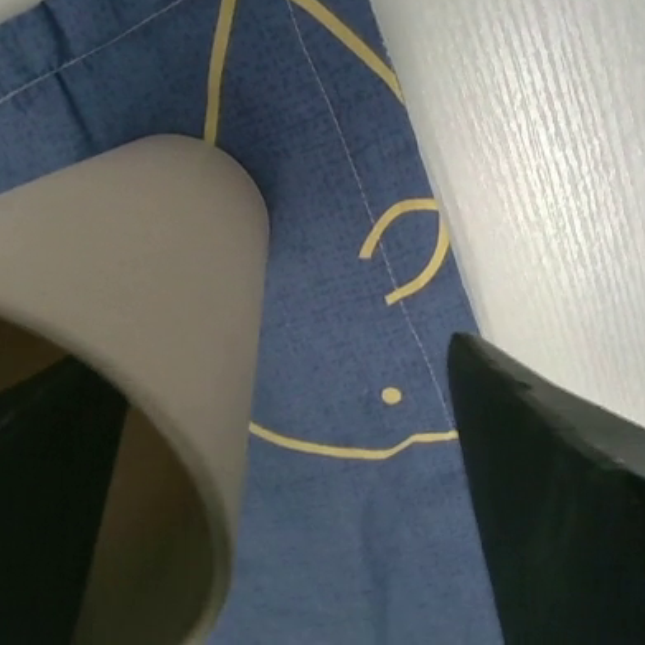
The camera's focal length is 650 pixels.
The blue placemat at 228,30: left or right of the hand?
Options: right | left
left

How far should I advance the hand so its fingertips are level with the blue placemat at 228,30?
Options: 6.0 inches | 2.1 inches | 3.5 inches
3.5 inches

